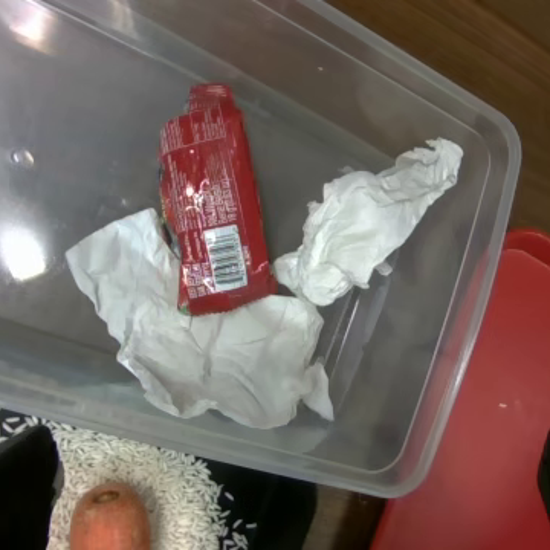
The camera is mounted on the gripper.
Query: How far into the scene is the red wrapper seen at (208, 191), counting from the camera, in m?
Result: 0.250
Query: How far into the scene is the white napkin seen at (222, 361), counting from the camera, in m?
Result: 0.261
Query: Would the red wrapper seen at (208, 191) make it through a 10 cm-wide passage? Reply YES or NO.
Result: YES
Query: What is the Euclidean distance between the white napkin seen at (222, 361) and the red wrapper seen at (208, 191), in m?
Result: 0.088
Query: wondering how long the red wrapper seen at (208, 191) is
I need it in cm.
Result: 11.5
